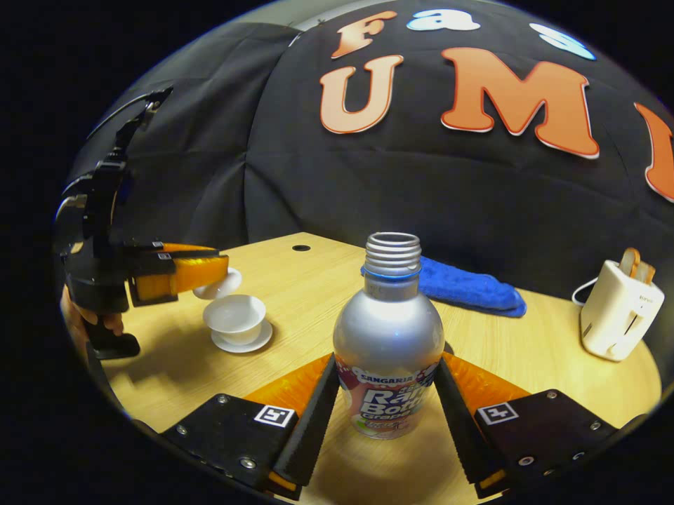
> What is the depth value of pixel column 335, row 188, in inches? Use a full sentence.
The distance from the camera to pixel column 335, row 188 is 21.8 in.
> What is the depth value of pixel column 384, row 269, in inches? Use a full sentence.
The distance from the camera to pixel column 384, row 269 is 3.5 in.
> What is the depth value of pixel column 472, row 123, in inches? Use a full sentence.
The distance from the camera to pixel column 472, row 123 is 10.4 in.
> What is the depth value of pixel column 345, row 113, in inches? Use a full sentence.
The distance from the camera to pixel column 345, row 113 is 16.4 in.
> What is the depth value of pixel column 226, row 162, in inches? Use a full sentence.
The distance from the camera to pixel column 226, row 162 is 23.8 in.
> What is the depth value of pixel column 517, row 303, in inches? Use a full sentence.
The distance from the camera to pixel column 517, row 303 is 10.2 in.
